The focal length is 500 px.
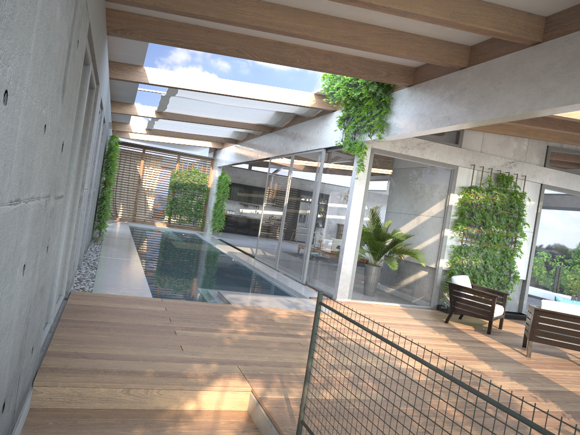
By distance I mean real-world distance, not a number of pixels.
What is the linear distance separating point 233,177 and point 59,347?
19.4 m

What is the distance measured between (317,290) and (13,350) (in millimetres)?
7423

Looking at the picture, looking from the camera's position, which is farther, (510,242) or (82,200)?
(510,242)

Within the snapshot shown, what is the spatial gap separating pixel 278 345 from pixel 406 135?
376cm

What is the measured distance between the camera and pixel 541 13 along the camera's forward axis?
16.2 ft

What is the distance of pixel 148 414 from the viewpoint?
11.4 feet

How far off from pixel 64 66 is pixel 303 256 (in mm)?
7897

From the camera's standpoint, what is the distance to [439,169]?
9065 mm

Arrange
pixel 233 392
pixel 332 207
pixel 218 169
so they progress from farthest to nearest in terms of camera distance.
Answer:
pixel 218 169 → pixel 332 207 → pixel 233 392

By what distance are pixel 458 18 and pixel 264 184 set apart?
1926cm

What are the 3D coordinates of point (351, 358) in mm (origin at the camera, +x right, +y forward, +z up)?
(617, 5046, -1414)

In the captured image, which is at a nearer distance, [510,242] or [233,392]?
[233,392]

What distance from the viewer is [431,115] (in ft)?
21.7

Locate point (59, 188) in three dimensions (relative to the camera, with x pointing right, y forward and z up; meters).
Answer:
(-1.46, 3.18, 0.18)

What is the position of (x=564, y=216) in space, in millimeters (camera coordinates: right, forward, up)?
(5530, 10101, 28)

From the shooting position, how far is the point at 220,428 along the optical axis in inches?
135

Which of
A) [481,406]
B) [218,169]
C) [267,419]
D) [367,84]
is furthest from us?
[218,169]

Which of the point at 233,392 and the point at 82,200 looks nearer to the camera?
the point at 233,392

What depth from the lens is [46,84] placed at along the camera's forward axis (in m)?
2.09

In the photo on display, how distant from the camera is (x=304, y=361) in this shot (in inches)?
185

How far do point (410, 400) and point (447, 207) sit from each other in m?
5.66

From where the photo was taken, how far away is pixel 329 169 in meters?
9.79

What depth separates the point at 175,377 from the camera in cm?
378
